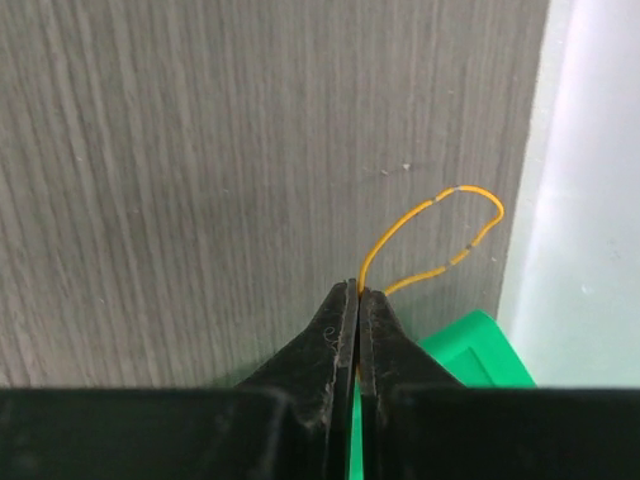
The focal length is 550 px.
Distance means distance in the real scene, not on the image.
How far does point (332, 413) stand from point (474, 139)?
160 millimetres

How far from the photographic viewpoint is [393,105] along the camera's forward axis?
0.178m

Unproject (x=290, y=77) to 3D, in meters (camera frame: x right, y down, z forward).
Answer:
(-0.008, -0.046, 0.155)

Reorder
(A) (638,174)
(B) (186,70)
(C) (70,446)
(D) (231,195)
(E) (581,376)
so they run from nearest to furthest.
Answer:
(C) (70,446) → (B) (186,70) → (D) (231,195) → (A) (638,174) → (E) (581,376)

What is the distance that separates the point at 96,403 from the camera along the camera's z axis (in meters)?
0.035

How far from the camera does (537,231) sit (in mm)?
269

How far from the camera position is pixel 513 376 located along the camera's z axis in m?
0.192

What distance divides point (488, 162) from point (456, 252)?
39 millimetres

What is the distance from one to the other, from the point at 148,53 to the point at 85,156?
0.029m

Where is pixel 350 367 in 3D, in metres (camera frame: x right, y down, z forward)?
(0.005, 0.021, 0.091)

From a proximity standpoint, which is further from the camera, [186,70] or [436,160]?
[436,160]

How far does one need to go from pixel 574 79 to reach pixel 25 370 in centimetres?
22.8

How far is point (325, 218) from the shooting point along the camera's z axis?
0.594 ft

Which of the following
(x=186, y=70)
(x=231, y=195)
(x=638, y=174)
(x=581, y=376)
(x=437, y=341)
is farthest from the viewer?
(x=581, y=376)

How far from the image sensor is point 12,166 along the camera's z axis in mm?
129

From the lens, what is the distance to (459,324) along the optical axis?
0.647 ft

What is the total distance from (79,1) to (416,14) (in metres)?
0.096

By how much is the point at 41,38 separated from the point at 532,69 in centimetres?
16.6

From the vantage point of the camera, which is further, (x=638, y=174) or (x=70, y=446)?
(x=638, y=174)

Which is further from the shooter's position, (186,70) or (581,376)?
(581,376)

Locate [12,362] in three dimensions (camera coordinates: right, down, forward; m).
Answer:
(-0.078, 0.031, 0.147)

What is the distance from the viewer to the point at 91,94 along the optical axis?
131 millimetres

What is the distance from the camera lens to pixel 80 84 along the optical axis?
12.9 cm
